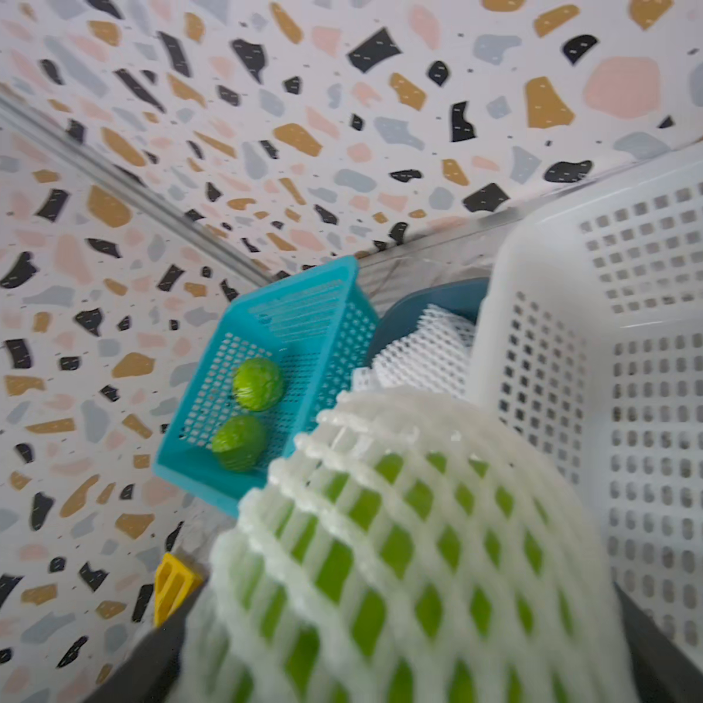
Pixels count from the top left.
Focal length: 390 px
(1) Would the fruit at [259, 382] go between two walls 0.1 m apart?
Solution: yes
